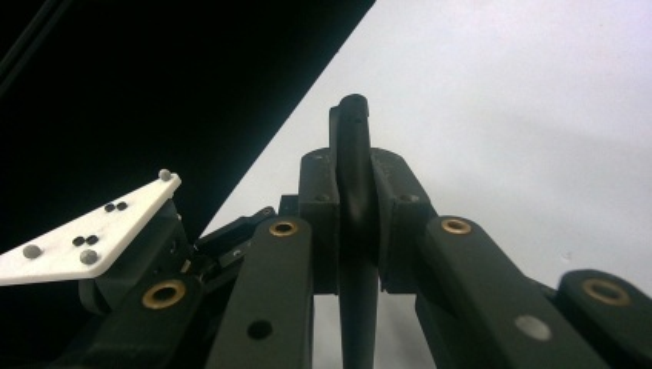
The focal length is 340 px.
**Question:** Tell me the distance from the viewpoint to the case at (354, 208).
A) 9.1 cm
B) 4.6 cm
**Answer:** A

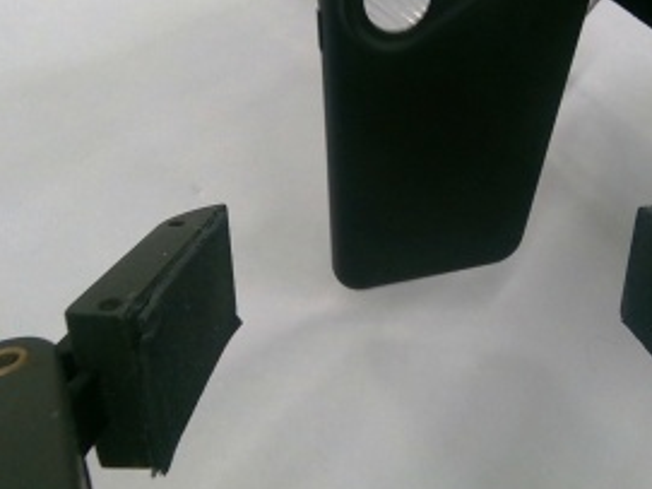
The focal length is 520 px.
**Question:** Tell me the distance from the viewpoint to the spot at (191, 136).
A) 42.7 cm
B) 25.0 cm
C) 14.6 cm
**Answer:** B

